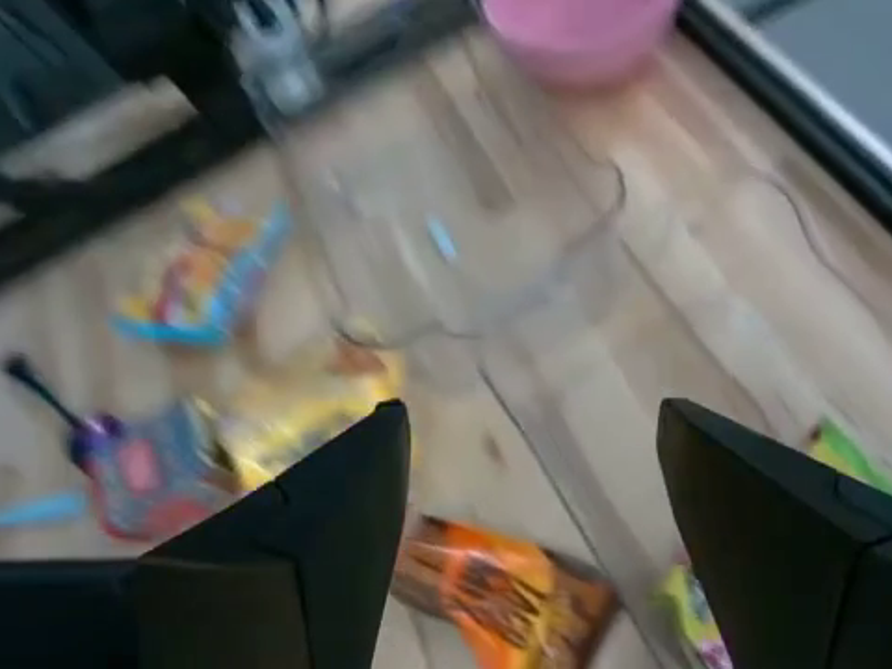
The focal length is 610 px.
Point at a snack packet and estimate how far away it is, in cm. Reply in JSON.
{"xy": [186, 305], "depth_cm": 44.6}
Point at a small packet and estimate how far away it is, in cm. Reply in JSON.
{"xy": [294, 407], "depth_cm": 37.8}
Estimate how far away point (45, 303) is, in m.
0.55
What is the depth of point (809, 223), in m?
0.39
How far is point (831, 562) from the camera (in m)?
0.07
